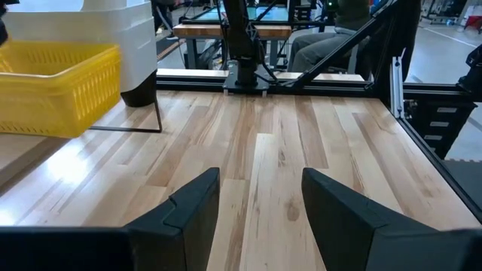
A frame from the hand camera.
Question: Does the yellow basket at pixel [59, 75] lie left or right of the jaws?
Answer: Left

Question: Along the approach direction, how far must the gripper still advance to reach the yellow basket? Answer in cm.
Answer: 12.4 cm

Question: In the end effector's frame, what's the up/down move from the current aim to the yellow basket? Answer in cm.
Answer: 3.4 cm up

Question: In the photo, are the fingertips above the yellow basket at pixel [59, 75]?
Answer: No

